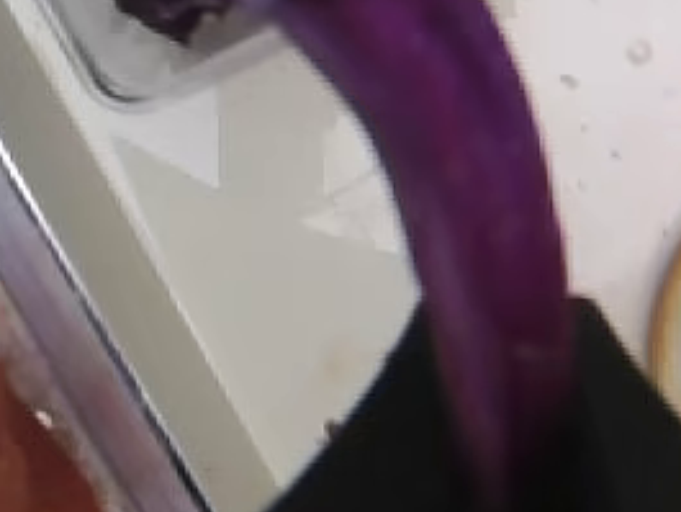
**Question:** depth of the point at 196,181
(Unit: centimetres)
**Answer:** Looks like 27.8 centimetres.

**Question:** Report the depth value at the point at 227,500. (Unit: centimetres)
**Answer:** That's 29.8 centimetres.

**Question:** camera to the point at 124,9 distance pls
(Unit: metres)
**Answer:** About 0.236 metres from the camera.

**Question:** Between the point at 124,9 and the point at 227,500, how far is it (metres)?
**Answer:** They're about 0.118 metres apart.

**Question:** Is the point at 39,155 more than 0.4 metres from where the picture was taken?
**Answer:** no

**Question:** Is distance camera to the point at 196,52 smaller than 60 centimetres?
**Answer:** yes

